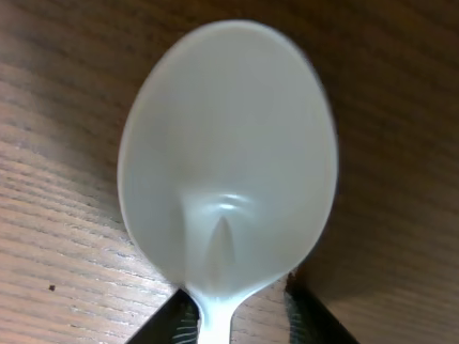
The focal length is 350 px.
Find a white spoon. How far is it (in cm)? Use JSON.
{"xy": [228, 166], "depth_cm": 6.7}
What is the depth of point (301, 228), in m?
0.075
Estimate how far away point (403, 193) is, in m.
0.076
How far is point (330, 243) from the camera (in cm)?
8.4
